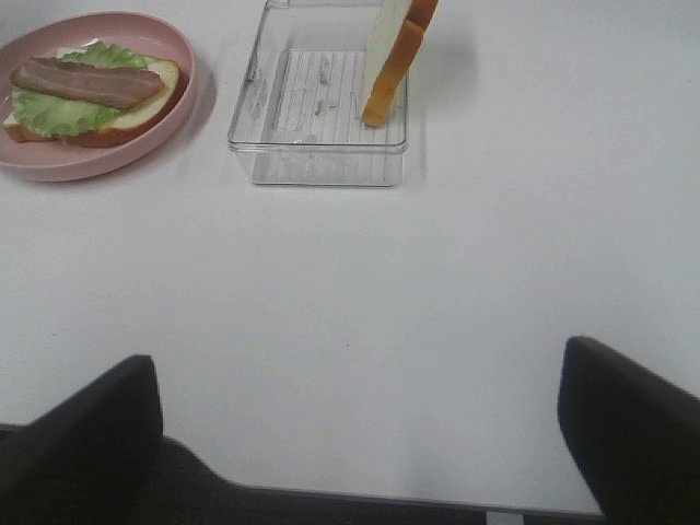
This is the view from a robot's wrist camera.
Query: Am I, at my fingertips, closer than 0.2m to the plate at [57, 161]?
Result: No
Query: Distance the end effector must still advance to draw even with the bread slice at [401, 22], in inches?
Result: 12.3in
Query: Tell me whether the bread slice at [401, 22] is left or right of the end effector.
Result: Right
